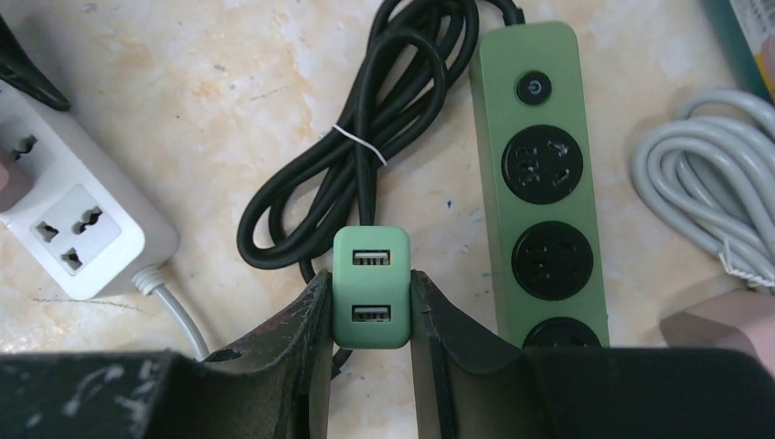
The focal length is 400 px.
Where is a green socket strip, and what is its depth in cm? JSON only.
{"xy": [525, 69], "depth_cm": 18.3}
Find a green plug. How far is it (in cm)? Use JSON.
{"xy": [372, 264], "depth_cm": 12.9}
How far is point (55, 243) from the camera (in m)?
0.193
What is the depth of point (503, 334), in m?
0.200
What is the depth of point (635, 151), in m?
0.199
